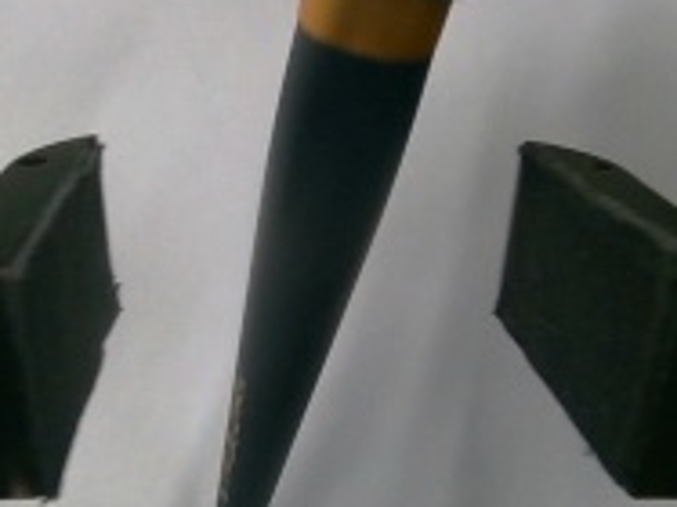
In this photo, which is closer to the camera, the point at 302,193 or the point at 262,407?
the point at 302,193

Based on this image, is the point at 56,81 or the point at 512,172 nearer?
the point at 56,81

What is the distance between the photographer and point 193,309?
0.192 metres

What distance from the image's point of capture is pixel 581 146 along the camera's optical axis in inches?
10.02

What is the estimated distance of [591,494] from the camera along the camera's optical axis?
0.639 ft

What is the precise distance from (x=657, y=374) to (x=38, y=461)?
0.068 meters

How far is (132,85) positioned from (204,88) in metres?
0.021

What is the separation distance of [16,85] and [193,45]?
2.11 inches

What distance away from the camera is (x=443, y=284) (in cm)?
21.4

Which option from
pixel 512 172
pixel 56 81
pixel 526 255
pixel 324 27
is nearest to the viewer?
pixel 324 27

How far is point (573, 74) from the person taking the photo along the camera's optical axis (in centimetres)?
27.1

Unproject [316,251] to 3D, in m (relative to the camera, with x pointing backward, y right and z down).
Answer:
(-0.102, -0.003, 0.000)

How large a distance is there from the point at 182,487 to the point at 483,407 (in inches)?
3.03

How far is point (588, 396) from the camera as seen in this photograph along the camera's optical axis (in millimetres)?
100

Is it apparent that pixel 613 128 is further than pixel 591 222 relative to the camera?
Yes

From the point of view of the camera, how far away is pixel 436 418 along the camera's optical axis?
7.64 inches

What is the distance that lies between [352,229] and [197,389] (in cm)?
9.5

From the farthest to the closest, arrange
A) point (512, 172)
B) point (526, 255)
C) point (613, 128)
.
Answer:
point (613, 128)
point (512, 172)
point (526, 255)

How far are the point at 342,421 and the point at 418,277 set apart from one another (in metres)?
0.047

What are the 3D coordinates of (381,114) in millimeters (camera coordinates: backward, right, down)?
(-91, 5, -16)

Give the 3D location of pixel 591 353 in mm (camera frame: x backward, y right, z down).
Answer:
(-99, 31, 12)

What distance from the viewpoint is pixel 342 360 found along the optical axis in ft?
0.640

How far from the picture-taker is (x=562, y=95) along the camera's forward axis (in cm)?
26.4
